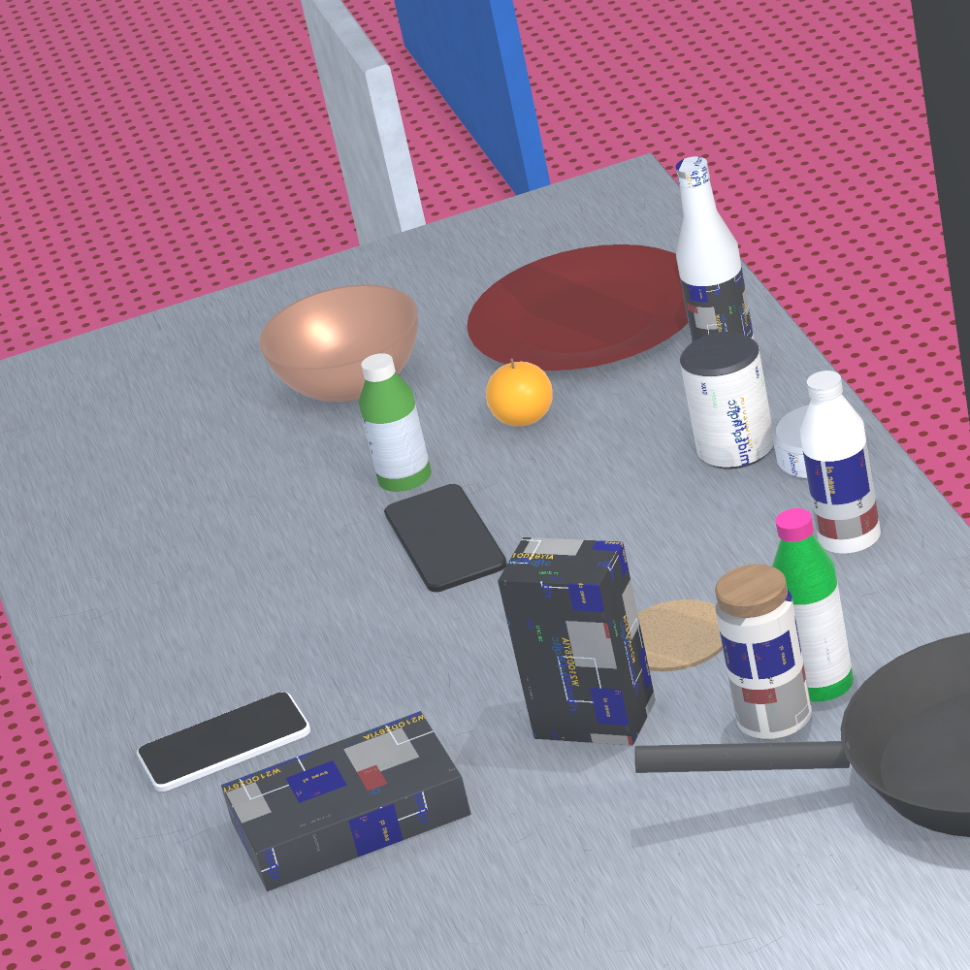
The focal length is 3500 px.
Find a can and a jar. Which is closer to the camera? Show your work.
Can: at (727, 400), depth ≈ 322.7 cm
Jar: at (762, 652), depth ≈ 285.7 cm
Comparison: 285.7 < 322.7
Answer: jar
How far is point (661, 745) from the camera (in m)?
2.819
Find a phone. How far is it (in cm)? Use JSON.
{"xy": [444, 537], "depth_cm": 325.3}
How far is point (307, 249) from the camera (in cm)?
584.4
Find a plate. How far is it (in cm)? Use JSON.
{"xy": [581, 307], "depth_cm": 357.3}
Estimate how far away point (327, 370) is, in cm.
344.1
